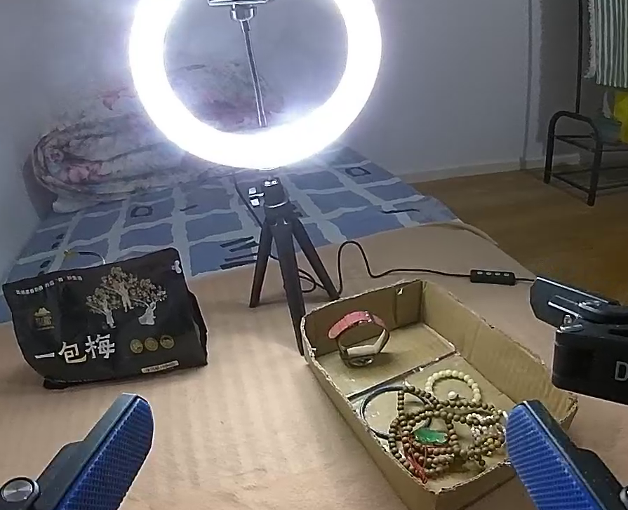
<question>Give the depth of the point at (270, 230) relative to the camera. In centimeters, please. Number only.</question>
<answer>50.6</answer>
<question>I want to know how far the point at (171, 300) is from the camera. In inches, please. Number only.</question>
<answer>18.3</answer>
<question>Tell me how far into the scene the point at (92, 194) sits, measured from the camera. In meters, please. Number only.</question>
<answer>1.115</answer>
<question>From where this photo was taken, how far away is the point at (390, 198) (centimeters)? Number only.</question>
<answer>96.7</answer>
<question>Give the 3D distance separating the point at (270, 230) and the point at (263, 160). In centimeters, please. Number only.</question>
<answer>8.7</answer>
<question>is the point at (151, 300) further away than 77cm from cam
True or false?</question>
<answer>False</answer>
